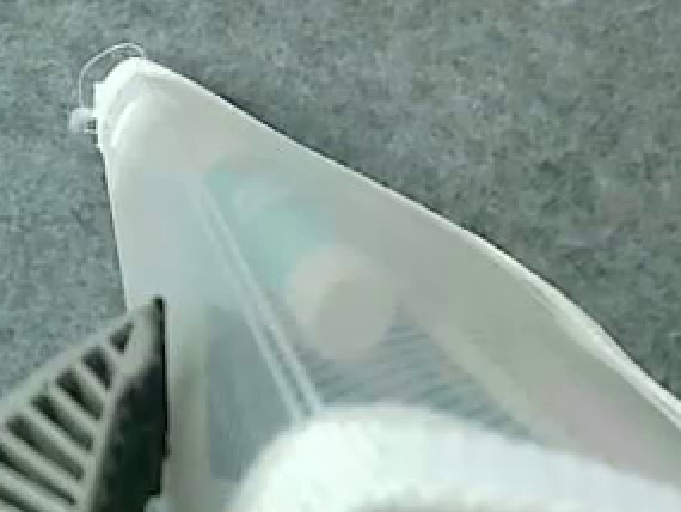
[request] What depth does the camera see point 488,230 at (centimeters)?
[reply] 32.2 centimeters
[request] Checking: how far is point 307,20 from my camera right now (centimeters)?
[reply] 32.9 centimeters
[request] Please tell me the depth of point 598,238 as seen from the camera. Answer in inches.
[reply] 12.9 inches
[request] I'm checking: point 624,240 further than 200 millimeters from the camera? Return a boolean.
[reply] True
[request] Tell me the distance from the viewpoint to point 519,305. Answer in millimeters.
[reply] 313 millimeters
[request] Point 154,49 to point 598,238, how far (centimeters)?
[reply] 14.5 centimeters
